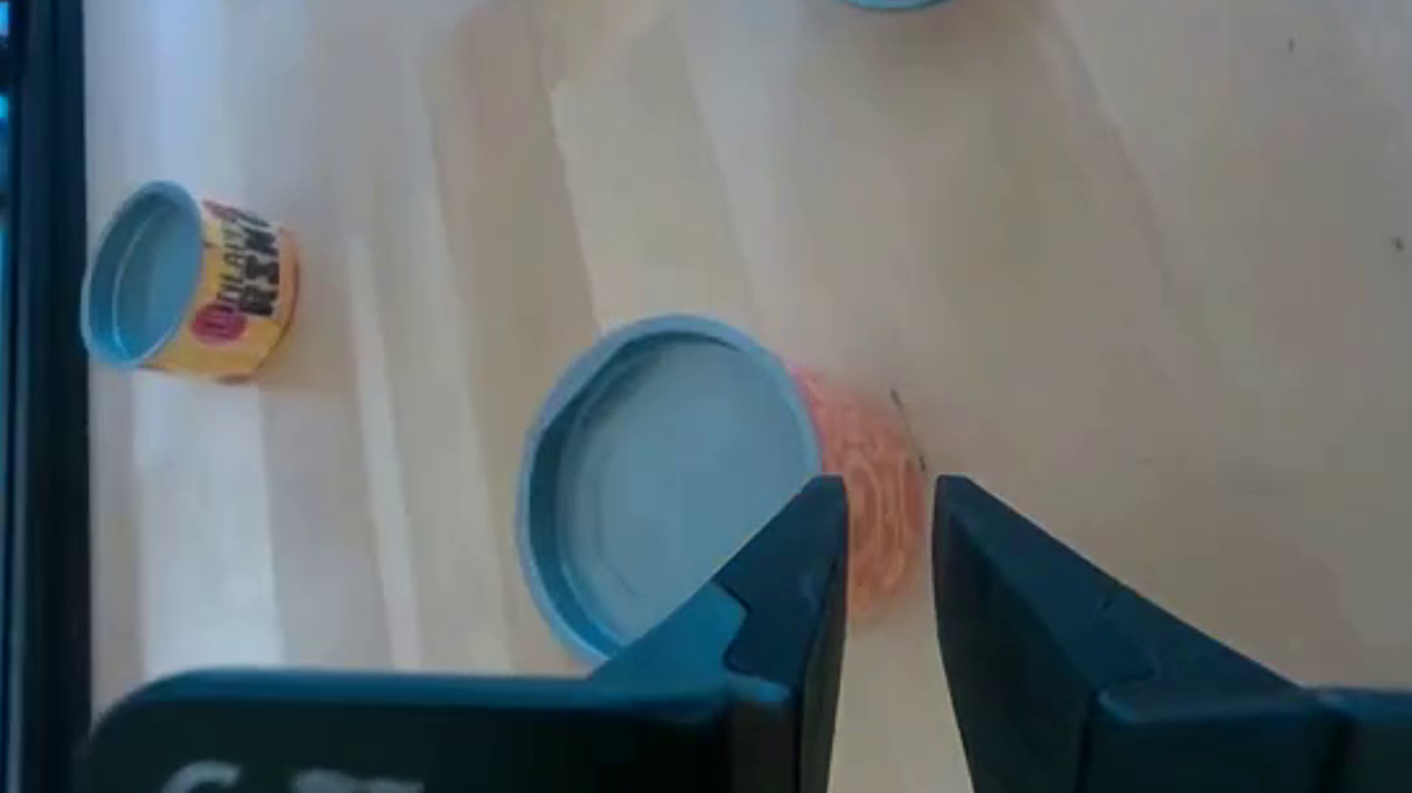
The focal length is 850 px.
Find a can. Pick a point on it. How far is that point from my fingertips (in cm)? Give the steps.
Where the fingertips would meet: pixel (886, 513), depth ≈ 11.0 cm
Can: pixel (189, 283), depth ≈ 28.0 cm
Ahead = object depth - fingertip depth = 28.0 - 11.0 = 17.0 cm
Right of the fingertips ≈ -21.7 cm
Down from the fingertips ≈ -4.7 cm
Distance = √(ahead² + right² + down²) = √(17.0² + (-21.7)² + (-4.7)²) = 28.0 cm
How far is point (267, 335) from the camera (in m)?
0.287
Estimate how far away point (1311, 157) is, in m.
0.170
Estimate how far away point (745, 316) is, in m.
0.218
